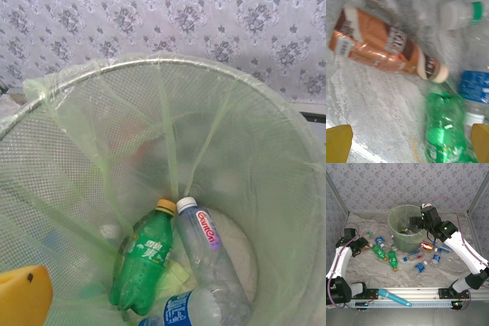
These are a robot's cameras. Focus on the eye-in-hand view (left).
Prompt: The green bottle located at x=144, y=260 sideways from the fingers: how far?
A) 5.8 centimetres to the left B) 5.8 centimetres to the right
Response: A)

